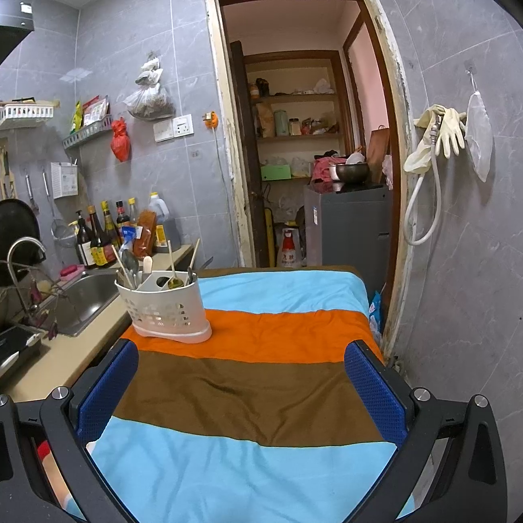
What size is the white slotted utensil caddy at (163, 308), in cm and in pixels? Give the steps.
Real span ≈ 14.7 cm
Endpoints: (153, 270), (171, 339)
Span in pixels = √((171 - 153)² + (339 - 270)²) = 71 px
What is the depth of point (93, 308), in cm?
90.3
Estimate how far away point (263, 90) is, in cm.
177.0
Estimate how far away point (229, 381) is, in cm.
36.1
